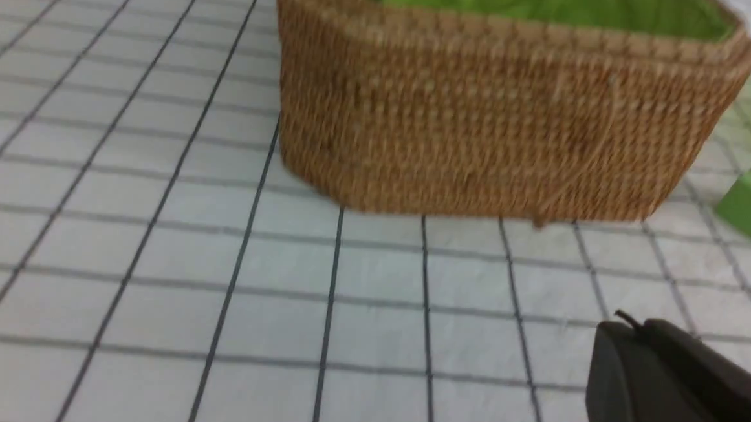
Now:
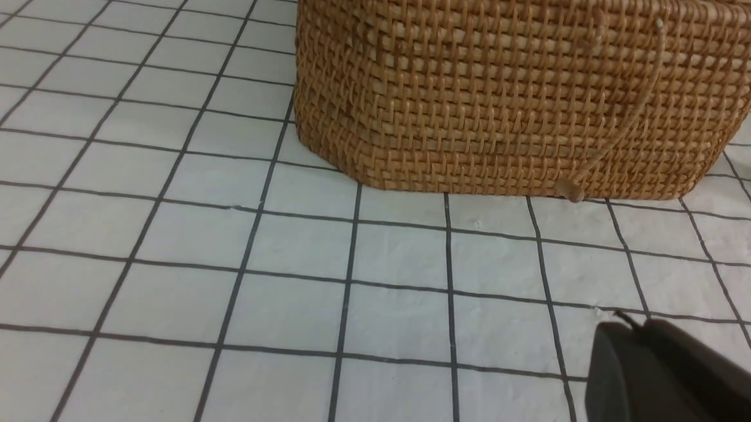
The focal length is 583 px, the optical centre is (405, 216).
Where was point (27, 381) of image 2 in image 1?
[30, 392]
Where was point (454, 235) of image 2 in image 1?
[430, 256]
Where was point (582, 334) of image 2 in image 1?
[548, 345]
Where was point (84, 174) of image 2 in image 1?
[81, 198]
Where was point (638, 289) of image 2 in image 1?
[600, 305]
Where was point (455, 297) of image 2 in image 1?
[430, 314]
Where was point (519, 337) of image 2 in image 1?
[490, 348]
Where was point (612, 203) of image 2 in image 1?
[578, 225]
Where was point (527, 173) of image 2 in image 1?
[498, 200]
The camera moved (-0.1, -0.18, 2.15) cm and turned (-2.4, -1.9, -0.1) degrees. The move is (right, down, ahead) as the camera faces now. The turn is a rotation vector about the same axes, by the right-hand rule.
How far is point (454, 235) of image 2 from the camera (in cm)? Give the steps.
Match in image 1: (430, 256)
Lens distortion: small
With the camera's turn undone = (430, 256) rotated by (2.4, 1.9, 0.1) degrees = (449, 232)
Shift in x = 449 - 454 = -5 px, too small to triangulate
Estimated depth ≈ 29.6 cm
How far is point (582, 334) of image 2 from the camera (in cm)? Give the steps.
Match in image 1: (548, 345)
Lens distortion: small
With the camera's turn undone = (548, 345) rotated by (2.4, 1.9, 0.1) degrees = (567, 321)
Shift in x = 567 - 582 = -15 px
Pixels from centre = 567 - 405 = 162 px
Depth = (focal length × move right - pixels from centre × move ahead) / shift = (583 × (-0.1) - 162 × 2.15) / (-15) = (-58.3 - 348.3) / (-15) = -406.6 / (-15) = 27.1 cm
